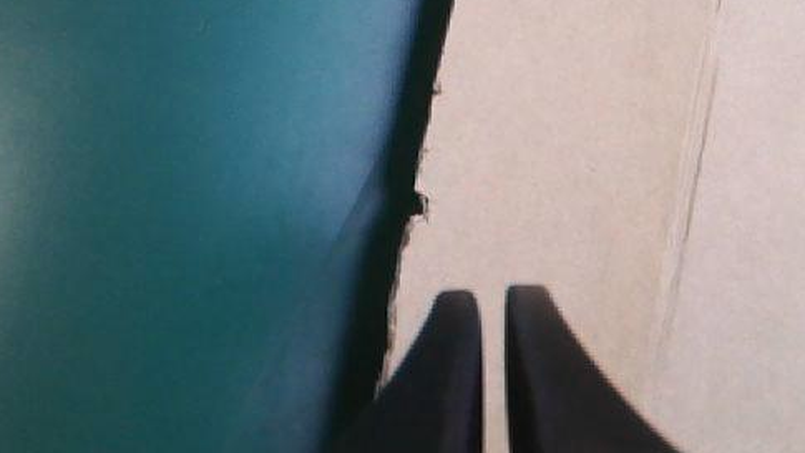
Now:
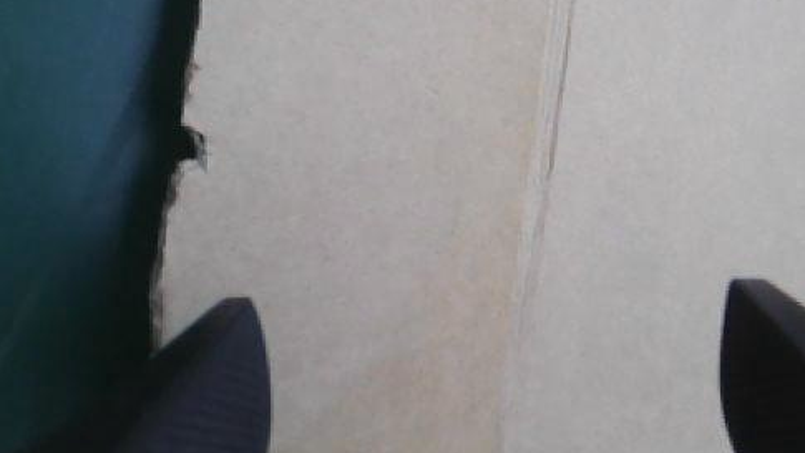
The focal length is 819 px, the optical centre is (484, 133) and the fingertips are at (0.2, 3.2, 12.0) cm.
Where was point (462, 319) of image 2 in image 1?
[608, 351]
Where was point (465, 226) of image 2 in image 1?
[612, 275]
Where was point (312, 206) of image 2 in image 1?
[498, 253]
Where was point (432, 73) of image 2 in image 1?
[591, 155]
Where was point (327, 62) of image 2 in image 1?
[514, 147]
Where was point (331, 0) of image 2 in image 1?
[519, 101]
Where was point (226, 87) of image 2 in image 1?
[444, 164]
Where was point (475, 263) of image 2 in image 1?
[619, 306]
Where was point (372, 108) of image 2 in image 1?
[544, 181]
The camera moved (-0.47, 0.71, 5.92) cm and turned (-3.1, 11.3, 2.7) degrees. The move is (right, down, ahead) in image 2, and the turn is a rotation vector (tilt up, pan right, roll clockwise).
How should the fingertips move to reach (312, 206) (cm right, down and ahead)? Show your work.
Match in image 1: (498, 253)
Lens distortion: small
With the camera's turn undone = (498, 253) rotated by (3.1, -11.3, -2.7) degrees = (340, 212)
Shift in x = 340 - 312 = 28 px
Pixels from centre = 340 - 484 = -144 px
Depth = (focal length * move right - pixels from centre * move ahead) / shift = (819 * (-0.47) - (-144) * 5.92) / 28 = (-384.93 - (-852.48)) / 28 = 467.55 / 28 = 16.7 cm
Right of the camera = (x - centre x) * depth / focal length = (312 - 484) * 16.7 / 819 = -3.5 cm
Down from the camera = (y - centre y) * depth / focal length = (206 - 133) * 16.7 / 819 = 1.5 cm
From the fingertips = (right, down, depth) - fingertips = (-3.5, 1.5, 16.7) - (0.2, 3.2, 12.0) = (-3.7, -1.7, 4.7) cm
Between the fingers? no
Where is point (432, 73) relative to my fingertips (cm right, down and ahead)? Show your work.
Match in image 1: (591, 155)
Lens distortion: small
With the camera's turn undone = (591, 155) rotated by (3.1, -11.3, -2.7) degrees = (429, 109)
Shift in y = 109 - 73 = 36 px
Pixels from centre = 109 - 133 = -24 px
Depth = (focal length * move down - pixels from centre * move ahead) / shift = (819 * 0.71 - (-24) * 5.92) / 36 = (581.49 - (-142.08)) / 36 = 723.57 / 36 = 20.1 cm
Right of the camera = (x - centre x) * depth / focal length = (432 - 484) * 20.1 / 819 = -1.3 cm
Down from the camera = (y - centre y) * depth / focal length = (73 - 133) * 20.1 / 819 = -1.5 cm
From the fingertips = (right, down, depth) - fingertips = (-1.3, -1.5, 20.1) - (0.2, 3.2, 12.0) = (-1.5, -4.7, 8.1) cm
Between the fingers? no
